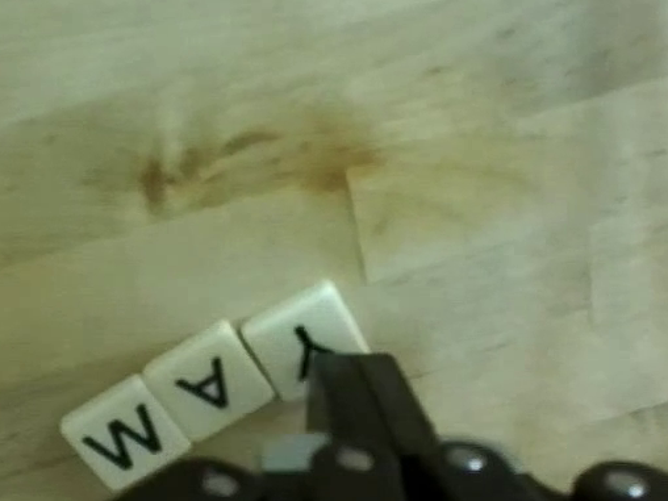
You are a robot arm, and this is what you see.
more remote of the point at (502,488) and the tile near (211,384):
the tile near (211,384)
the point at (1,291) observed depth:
16.2 cm
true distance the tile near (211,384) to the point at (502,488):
6.9 cm
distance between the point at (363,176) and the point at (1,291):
6.6 cm
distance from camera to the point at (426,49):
16.5 cm
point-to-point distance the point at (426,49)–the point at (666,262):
6.6 cm
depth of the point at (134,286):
16.8 cm
